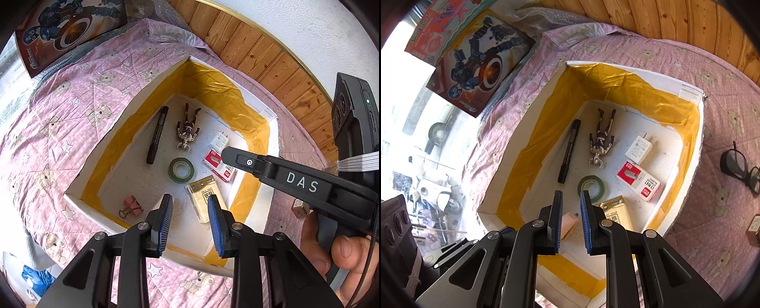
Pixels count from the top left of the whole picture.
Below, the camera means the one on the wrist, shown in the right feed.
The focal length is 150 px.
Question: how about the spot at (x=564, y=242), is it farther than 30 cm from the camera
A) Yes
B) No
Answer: B

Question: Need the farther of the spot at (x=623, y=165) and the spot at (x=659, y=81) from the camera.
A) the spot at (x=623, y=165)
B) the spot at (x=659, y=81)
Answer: A

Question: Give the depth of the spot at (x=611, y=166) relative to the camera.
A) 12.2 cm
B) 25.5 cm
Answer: B

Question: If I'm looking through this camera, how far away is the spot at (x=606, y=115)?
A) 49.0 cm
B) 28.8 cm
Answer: B

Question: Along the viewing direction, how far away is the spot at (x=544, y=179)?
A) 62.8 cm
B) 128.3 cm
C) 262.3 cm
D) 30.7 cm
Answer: D

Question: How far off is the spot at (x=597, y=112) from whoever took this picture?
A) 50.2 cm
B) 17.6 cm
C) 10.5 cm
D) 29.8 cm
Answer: D

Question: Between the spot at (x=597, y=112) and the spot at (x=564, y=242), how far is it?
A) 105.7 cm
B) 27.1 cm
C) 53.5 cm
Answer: B

